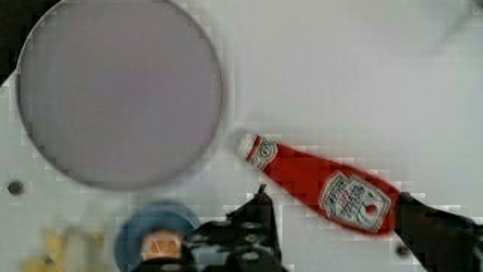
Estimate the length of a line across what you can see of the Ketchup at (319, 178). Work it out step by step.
Real size ≈ 5.8 cm
Opposite edges: (308, 206), (327, 159)
Size in pixels = √((327 − 308)² + (206 − 159)²) = 51 px
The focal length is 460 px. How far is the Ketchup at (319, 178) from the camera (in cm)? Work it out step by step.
Depth = focal length × real size / size in pixels = 460 × 5.8 / 51 = 52.3 cm
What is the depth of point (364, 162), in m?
0.54
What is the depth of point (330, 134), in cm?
54.2
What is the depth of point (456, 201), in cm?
54.5
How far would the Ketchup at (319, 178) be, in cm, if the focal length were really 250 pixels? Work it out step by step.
Depth = focal length × real size / size in pixels = 250 × 5.8 / 51 = 28.4 cm
